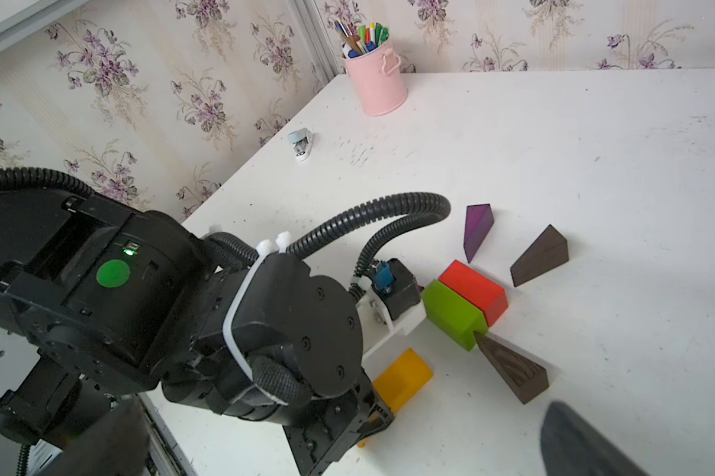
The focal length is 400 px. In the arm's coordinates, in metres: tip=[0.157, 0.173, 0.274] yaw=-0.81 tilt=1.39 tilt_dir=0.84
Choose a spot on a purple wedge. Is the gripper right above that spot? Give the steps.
Purple wedge: at (476, 230)
Going straight down, the gripper lands: below the picture
Gap right in the picture ≈ 0.062 m
Gap up in the picture ≈ 0.287 m
Picture right, in the arm's axes = (cos(yaw), sin(yaw)) = (cos(-0.81), sin(-0.81)) = (0.689, -0.724)
Picture up, in the arm's axes = (-sin(yaw), cos(yaw)) = (0.724, 0.689)
Move = gap right × picture right + gap up × picture up = 0.062 × (0.689, -0.724) + 0.287 × (0.724, 0.689) = (0.251, 0.153) m
New position = tip + move = (0.157, 0.173) + (0.251, 0.153) = (0.408, 0.326) m
Length of the move = √(0.251² + 0.153²) = 0.294 m
Lined up (within 0.02 m)? 0.294 ≥ 0.02, so no
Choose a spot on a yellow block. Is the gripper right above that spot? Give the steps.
Yellow block: at (405, 375)
Going straight down, the gripper lands: below the picture
Gap right in the picture ≈ -0.044 m
Gap up in the picture ≈ 0.162 m
Picture right, in the arm's axes = (cos(yaw), sin(yaw)) = (cos(-0.81), sin(-0.81)) = (0.689, -0.724)
Picture up, in the arm's axes = (-sin(yaw), cos(yaw)) = (0.724, 0.689)
Move = gap right × picture right + gap up × picture up = -0.044 × (0.689, -0.724) + 0.162 × (0.724, 0.689) = (0.087, 0.143) m
New position = tip + move = (0.157, 0.173) + (0.087, 0.143) = (0.244, 0.316) m
Length of the move = √(0.087² + 0.143²) = 0.167 m
Lined up (within 0.02 m)? 0.167 ≥ 0.02, so no
